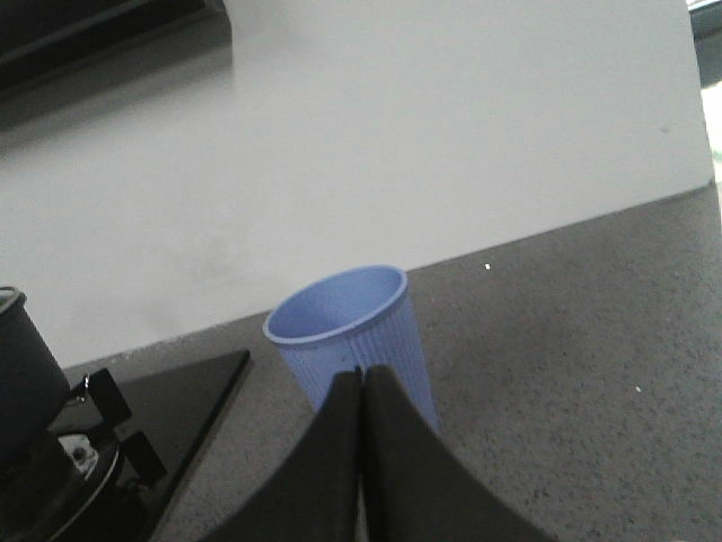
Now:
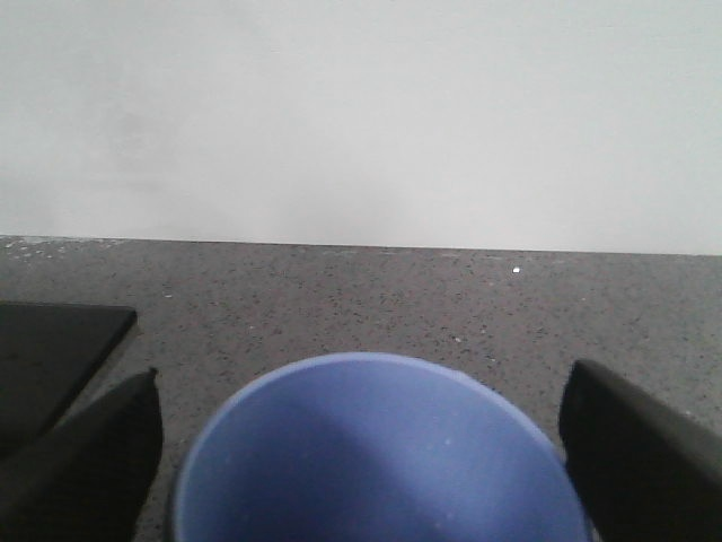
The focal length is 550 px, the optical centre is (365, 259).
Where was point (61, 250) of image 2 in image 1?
[191, 338]
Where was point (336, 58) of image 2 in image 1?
[330, 159]
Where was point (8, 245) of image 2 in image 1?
[156, 347]
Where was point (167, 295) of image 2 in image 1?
[264, 340]
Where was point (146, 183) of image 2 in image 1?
[234, 277]
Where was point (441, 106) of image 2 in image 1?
[405, 166]
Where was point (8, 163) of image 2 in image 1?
[146, 291]
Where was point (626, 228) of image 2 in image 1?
[565, 207]
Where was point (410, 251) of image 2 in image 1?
[419, 268]
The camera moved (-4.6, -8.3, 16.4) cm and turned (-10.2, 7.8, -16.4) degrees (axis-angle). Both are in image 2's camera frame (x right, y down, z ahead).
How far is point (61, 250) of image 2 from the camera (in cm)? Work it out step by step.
Match in image 1: (191, 338)
Lens distortion: small
With the camera's turn undone = (191, 338) rotated by (10.2, -7.8, 16.4) degrees = (103, 176)
Parallax in y = 176 − 250 = -74 px
Pixels from centre = 176 − 259 = -83 px
Depth = (focal length × move down − pixels from centre × move ahead) / parallax = (550 × (-8.3) − (-83) × 16.4) / (-74) = (-4565 − (-1361.2)) / (-74) = -3203.8 / (-74) = 43.3 cm
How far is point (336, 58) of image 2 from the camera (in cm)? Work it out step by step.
Match in image 1: (330, 159)
Lens distortion: small
With the camera's turn undone = (330, 159) rotated by (10.2, -7.8, 16.4) degrees = (297, 35)
Parallax in x = 297 − 336 = -39 px
Pixels from centre = 297 − 365 = -68 px
Depth = (focal length × move right − pixels from centre × move ahead) / parallax = (550 × (-4.6) − (-68) × 16.4) / (-39) = (-2530 − (-1115.2)) / (-39) = -1414.8 / (-39) = 36.3 cm
